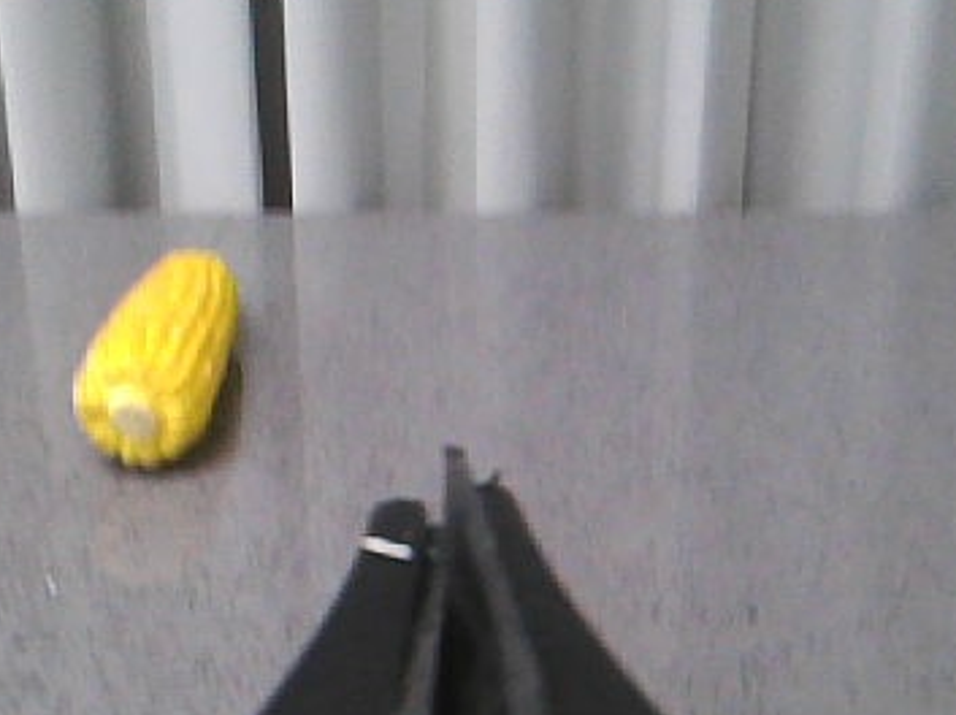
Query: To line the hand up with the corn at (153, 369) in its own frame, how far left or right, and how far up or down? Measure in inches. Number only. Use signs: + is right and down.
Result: [-4.2, 6.0]
